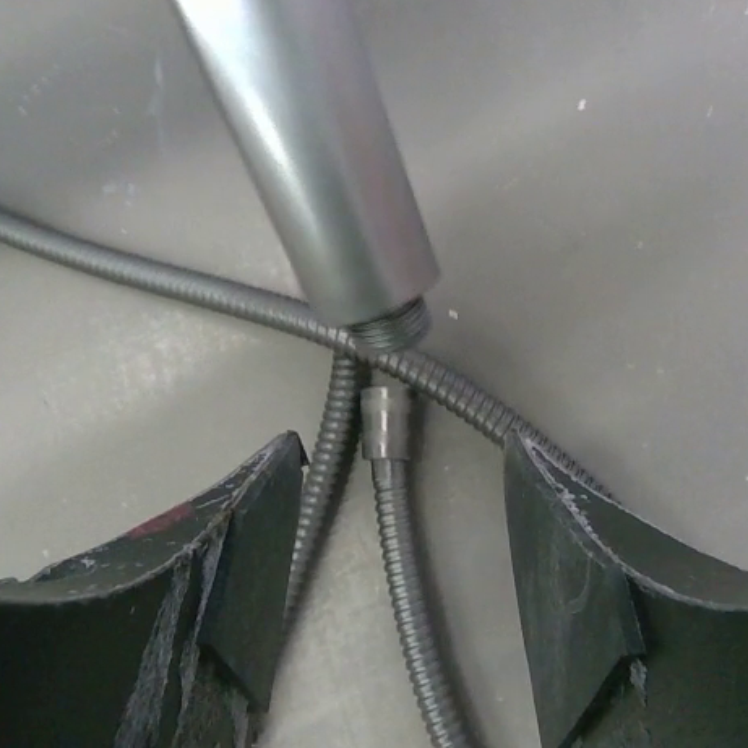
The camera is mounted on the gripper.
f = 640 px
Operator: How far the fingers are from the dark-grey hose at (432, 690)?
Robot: I'd put it at 11.5 centimeters.
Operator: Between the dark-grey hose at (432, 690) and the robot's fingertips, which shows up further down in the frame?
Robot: The dark-grey hose at (432, 690) is further down in the frame.
